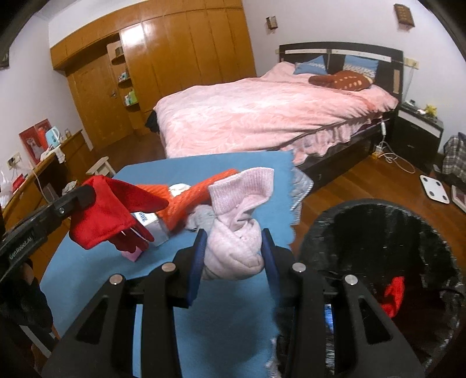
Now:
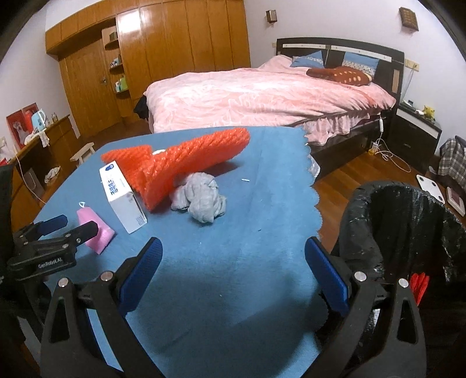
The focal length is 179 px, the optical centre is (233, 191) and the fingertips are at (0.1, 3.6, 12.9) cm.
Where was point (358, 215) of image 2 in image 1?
[316, 235]
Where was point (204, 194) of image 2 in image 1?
[207, 222]
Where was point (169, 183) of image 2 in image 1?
[183, 212]
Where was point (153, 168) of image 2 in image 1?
[172, 208]
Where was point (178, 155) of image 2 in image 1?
[189, 196]
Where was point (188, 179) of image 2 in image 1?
[196, 209]
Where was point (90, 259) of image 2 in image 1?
[127, 265]
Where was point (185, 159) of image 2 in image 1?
[193, 199]
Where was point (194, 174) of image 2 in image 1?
[201, 206]
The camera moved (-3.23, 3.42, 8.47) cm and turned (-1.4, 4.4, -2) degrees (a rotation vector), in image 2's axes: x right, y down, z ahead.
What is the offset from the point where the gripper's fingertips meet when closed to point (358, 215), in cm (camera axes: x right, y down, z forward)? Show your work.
Match in image 1: (316, 235)
Lens distortion: too large to triangulate
Depth ≈ 14.7 cm
Right of the camera ≈ 12.6 cm
Down from the camera ≈ 2.4 cm
Offset = (right, down, depth) - fingertips = (12.6, 2.4, 14.7) - (0.1, 3.6, 12.9) = (12.5, -1.2, 1.8) cm
Is that point where the fingertips would close? no
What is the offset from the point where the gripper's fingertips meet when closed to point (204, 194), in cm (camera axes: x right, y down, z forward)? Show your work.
Match in image 1: (207, 222)
Lens distortion: small
With the camera's turn undone = (207, 222) rotated by (1.4, -4.4, 2) degrees = (192, 217)
Shift in y = 217 - 194 = 23 px
Pixels from centre = 217 - 191 = 26 px
Depth = (focal length · move down - pixels from centre · move ahead) / shift = (179 · 3.42 - 26 · 8.47) / 23 = (612.18 - 220.22) / 23 = 391.96 / 23 = 17.0 cm
Right of the camera = (x - centre x) · depth / focal length = (204 - 233) · 17.0 / 179 = -2.8 cm
Down from the camera = (y - centre y) · depth / focal length = (194 - 191) · 17.0 / 179 = 0.3 cm
Offset = (right, down, depth) - fingertips = (-2.8, 0.3, 17.0) - (0.1, 3.6, 12.9) = (-2.9, -3.3, 4.1) cm
Is that point where the fingertips would close? no
